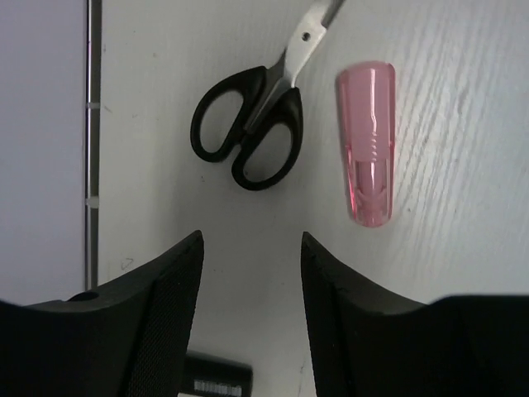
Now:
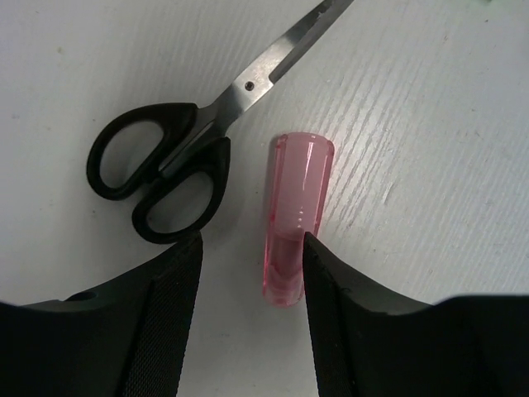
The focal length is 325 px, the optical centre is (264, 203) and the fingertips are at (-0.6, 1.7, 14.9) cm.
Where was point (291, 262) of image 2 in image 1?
[374, 183]
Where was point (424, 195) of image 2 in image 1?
[501, 94]
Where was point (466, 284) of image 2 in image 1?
out of view
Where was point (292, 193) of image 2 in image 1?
[362, 121]
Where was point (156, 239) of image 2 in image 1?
[255, 187]
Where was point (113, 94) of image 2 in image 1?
[198, 79]
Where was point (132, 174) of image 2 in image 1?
[225, 138]
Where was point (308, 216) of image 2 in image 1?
[382, 140]
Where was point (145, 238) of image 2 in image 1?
[247, 188]
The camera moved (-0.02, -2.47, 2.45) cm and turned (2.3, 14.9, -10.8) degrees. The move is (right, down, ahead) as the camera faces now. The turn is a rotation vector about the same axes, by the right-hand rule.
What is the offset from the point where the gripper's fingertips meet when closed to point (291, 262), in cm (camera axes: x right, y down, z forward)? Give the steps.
Same point in image 1: (374, 183)
Lens distortion: small
Corrected for the turn = (374, 183) rotated by (-2.3, -14.9, 10.8) degrees = (286, 209)
Shift in y = 209 - 262 = -53 px
Pixels from centre = 209 - 203 = 6 px
Depth = (focal length * move down - pixels from centre * move ahead) / shift = (325 * (-2.47) - 6 * 2.45) / (-53) = (-802.75 - 14.7) / (-53) = -817.45 / (-53) = 15.4 cm
Right of the camera = (x - centre x) * depth / focal length = (291 - 264) * 15.4 / 325 = 1.3 cm
Down from the camera = (y - centre y) * depth / focal length = (262 - 203) * 15.4 / 325 = 2.8 cm
From the fingertips = (right, down, depth) - fingertips = (1.3, 2.8, 15.4) - (-0.6, 1.7, 14.9) = (1.9, 1.1, 0.5) cm
Between the fingers? maybe
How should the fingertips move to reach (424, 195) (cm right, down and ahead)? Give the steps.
Same point in image 1: (501, 94)
Lens distortion: small
Corrected for the turn = (501, 94) rotated by (-2.3, -14.9, 10.8) degrees = (401, 154)
Shift in y = 154 - 195 = -41 px
Pixels from centre = 154 - 203 = -49 px
Depth = (focal length * move down - pixels from centre * move ahead) / shift = (325 * (-2.47) - (-49) * 2.45) / (-41) = (-802.75 - (-120.05)) / (-41) = -682.7 / (-41) = 16.7 cm
Right of the camera = (x - centre x) * depth / focal length = (424 - 264) * 16.7 / 325 = 8.2 cm
Down from the camera = (y - centre y) * depth / focal length = (195 - 203) * 16.7 / 325 = -0.4 cm
From the fingertips = (right, down, depth) - fingertips = (8.2, -0.4, 16.7) - (-0.6, 1.7, 14.9) = (8.8, -2.1, 1.8) cm
Between the fingers? no
